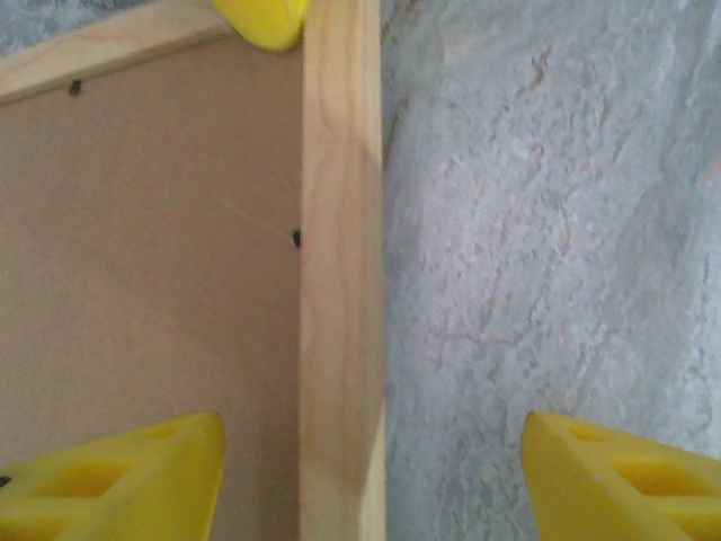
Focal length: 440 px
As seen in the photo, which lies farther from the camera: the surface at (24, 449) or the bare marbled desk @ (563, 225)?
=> the surface at (24, 449)
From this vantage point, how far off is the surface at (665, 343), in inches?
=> 4.2 inches
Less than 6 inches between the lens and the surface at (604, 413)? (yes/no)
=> yes
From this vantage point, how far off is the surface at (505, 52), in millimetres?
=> 129 millimetres
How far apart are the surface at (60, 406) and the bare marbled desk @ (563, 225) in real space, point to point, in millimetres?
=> 167 millimetres
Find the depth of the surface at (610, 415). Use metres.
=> 0.110 metres
